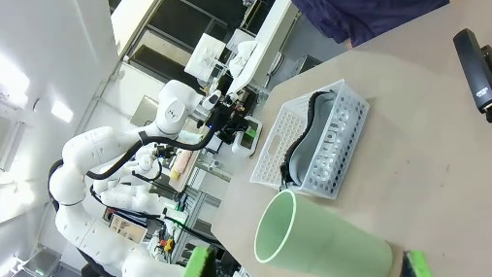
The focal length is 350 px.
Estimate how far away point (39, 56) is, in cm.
258.4
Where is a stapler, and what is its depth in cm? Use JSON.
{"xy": [480, 76], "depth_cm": 35.5}
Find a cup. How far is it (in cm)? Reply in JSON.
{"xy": [325, 248], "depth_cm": 36.9}
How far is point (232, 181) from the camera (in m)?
1.255
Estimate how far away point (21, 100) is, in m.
2.540
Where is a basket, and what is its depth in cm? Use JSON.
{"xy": [330, 136], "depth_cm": 60.1}
